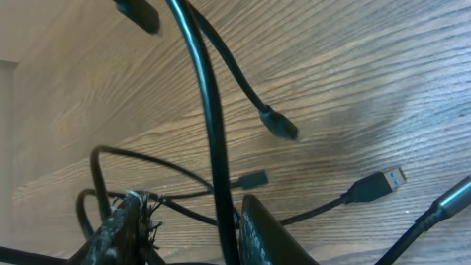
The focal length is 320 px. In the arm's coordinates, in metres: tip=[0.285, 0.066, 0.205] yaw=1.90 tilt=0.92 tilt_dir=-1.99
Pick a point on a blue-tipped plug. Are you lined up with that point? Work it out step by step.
Blue-tipped plug: pixel (385, 181)
Going straight down, the gripper lands at: (391, 165)
Offset right in the picture ~ -0.005 m
Offset up in the picture ~ -0.013 m
Picture right, in the arm's axes = (cos(yaw), sin(yaw)) = (cos(1.90), sin(1.90)) = (-0.323, 0.946)
Picture up, in the arm's axes = (-sin(yaw), cos(yaw)) = (-0.946, -0.323)
Move = offset right * picture right + offset up * picture up = -0.005 * (-0.323, 0.946) + (-0.013) * (-0.946, -0.323) = (0.014, -0.001) m
Goal = tip + move = (0.285, 0.066) + (0.014, -0.001) = (0.299, 0.065) m
Length of the move = sqrt(0.014**2 + (-0.001)**2) = 0.014 m
Lined up (within 0.02 m)? 0.014 < 0.02, so yes
